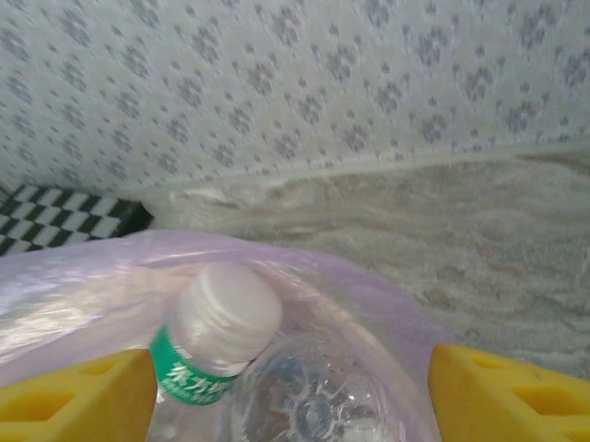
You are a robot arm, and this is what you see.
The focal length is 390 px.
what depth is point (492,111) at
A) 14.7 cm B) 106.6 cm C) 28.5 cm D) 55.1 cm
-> D
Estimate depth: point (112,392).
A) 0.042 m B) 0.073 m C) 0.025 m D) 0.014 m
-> B
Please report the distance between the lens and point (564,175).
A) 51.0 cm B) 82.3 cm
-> A
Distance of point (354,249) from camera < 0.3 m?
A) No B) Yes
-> A
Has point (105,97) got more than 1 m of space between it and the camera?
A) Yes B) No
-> B
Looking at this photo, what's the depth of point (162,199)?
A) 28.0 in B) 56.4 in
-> A
